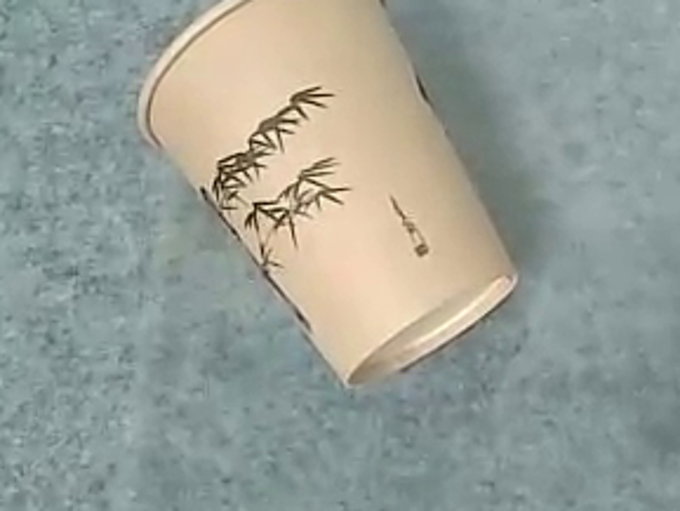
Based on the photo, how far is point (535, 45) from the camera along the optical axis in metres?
0.319

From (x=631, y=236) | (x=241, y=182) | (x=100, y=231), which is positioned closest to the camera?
(x=241, y=182)

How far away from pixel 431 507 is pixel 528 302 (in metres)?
0.063

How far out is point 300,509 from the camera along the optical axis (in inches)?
11.57

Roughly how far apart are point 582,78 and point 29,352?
0.183 m

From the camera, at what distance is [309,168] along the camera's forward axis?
0.256 m

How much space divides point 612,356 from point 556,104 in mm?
77

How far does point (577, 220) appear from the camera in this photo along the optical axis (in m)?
0.300

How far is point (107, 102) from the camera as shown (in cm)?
34.9

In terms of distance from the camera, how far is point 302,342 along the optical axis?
0.309 m

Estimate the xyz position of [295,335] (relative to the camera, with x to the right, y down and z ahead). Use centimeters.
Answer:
(-1.3, 2.3, 31.0)

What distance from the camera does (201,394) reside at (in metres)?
0.311

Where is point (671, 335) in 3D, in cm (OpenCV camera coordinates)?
(9.1, 2.1, 28.3)

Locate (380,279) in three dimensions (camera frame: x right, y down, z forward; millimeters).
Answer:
(9, 5, 250)

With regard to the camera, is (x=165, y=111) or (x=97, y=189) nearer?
(x=165, y=111)

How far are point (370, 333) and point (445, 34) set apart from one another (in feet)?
0.382

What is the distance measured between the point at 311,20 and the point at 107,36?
0.377 feet

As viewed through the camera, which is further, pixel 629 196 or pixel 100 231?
pixel 100 231

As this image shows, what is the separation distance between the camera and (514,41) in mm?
321

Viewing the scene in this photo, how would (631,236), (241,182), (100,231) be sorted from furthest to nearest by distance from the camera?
(100,231) → (631,236) → (241,182)

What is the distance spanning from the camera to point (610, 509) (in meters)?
0.273

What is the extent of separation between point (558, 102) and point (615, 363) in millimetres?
79
